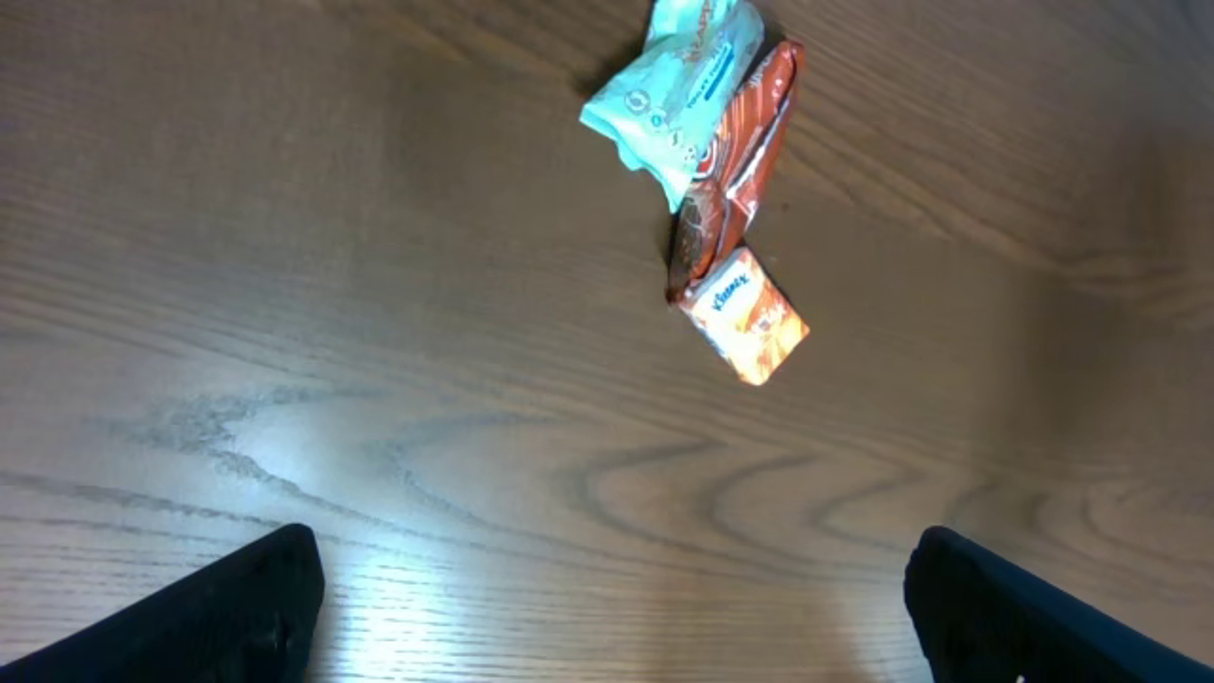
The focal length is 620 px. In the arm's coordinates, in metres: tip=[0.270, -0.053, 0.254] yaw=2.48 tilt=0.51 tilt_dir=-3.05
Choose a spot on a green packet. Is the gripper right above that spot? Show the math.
Green packet: pixel (655, 110)
Going straight down, the gripper lands at: (426, 352)
Gap right in the image ≈ 0.118 m
Gap up in the image ≈ 0.131 m
Image right, in the arm's axes = (cos(yaw), sin(yaw)) = (cos(2.48), sin(2.48)) = (-0.789, 0.614)
Image up, in the arm's axes = (-sin(yaw), cos(yaw)) = (-0.614, -0.789)
Move = gap right × image right + gap up × image up = 0.118 × (-0.789, 0.614) + 0.131 × (-0.614, -0.789) = (-0.174, -0.031) m
New position = tip + move = (0.270, -0.053) + (-0.174, -0.031) = (0.096, -0.084) m
Length of the move = √((-0.174)² + (-0.031)²) = 0.177 m
Lined up (within 0.02 m)? 0.177 ≥ 0.02, so no
